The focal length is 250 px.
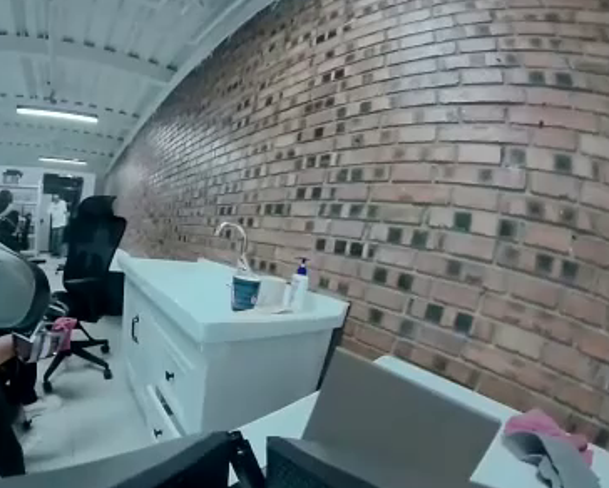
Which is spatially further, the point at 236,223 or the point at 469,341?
the point at 236,223

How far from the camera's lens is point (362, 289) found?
30.53 inches

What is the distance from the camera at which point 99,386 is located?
3.443ft

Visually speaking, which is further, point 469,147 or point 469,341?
point 469,147

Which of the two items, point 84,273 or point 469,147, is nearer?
point 469,147

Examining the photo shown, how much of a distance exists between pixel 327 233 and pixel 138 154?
10.542 feet

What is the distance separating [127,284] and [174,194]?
1.079 metres

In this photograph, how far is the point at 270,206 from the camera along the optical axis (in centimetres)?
109.8

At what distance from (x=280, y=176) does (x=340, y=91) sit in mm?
399

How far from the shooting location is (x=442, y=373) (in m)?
0.580

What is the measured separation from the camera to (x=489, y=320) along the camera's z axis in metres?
0.544

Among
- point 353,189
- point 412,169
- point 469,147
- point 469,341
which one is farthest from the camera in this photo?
point 353,189

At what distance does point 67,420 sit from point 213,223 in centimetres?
136.8

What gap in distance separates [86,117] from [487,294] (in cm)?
449.2

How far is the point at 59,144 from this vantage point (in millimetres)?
3575

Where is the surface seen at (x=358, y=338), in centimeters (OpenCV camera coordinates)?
(17.6, 28.4, 75.0)

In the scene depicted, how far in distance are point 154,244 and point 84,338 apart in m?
1.031

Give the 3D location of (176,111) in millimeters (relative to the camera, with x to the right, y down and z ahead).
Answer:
(-1080, -1257, 2093)

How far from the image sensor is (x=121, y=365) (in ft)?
4.337

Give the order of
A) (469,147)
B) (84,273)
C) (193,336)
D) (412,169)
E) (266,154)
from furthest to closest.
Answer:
(84,273) → (266,154) → (412,169) → (469,147) → (193,336)

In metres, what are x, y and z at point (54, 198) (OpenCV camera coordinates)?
(-4.940, -1.303, 3.820)

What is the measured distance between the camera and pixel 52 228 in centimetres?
383.4

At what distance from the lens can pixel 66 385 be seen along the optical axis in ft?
3.123
